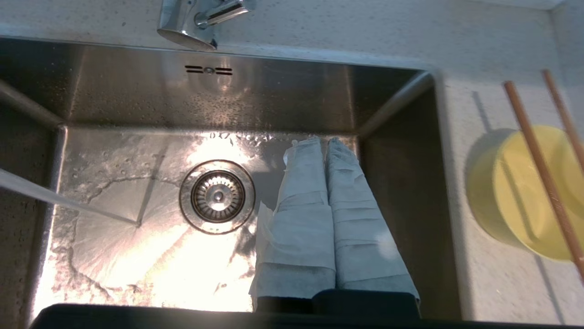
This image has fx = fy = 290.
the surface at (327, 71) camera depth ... 33.4 cm.
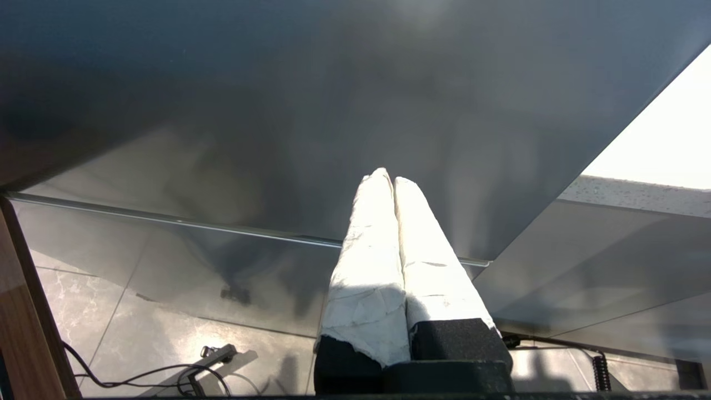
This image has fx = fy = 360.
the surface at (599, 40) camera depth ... 15.0 cm.
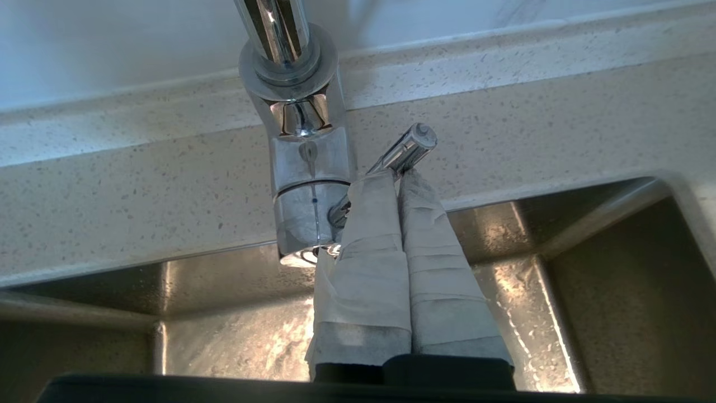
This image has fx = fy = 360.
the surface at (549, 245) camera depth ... 42.0 cm.
